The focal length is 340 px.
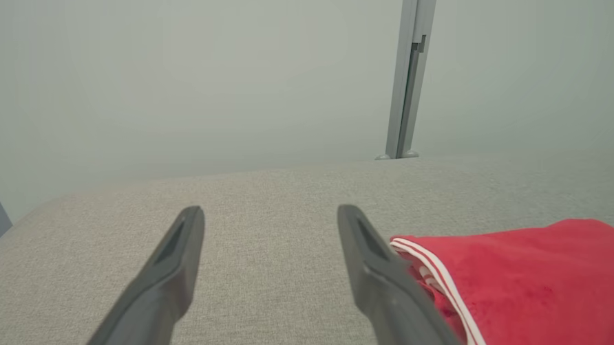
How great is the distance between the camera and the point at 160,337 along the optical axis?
65mm

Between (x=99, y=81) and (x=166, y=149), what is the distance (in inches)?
7.54

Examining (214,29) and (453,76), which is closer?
(214,29)

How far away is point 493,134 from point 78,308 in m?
0.919

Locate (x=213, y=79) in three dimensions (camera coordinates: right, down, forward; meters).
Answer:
(-0.196, -0.195, 0.697)

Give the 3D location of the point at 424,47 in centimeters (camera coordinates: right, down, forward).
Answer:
(25.0, -26.7, 74.8)

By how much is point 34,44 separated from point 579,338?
88.3 cm

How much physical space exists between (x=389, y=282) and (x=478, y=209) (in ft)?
1.134

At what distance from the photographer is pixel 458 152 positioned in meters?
0.877

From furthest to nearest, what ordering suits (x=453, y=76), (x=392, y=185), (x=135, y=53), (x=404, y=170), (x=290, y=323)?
(x=453, y=76), (x=135, y=53), (x=404, y=170), (x=392, y=185), (x=290, y=323)

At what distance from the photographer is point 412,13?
71.1 cm

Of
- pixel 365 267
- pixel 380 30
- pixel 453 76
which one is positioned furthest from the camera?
pixel 453 76

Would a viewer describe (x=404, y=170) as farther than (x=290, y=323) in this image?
Yes

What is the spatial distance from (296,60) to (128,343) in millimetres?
703

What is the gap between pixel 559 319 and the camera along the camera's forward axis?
0.221 metres

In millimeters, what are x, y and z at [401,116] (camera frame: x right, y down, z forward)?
(221, -131, 813)

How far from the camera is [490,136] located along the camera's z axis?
2.853 feet

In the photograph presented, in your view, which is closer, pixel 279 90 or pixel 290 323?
pixel 290 323

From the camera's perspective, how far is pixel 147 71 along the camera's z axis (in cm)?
66.9

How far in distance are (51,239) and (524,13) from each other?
0.946 metres

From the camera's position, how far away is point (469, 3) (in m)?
0.722

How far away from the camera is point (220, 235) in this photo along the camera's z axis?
345 millimetres

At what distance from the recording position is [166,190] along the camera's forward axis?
448 mm
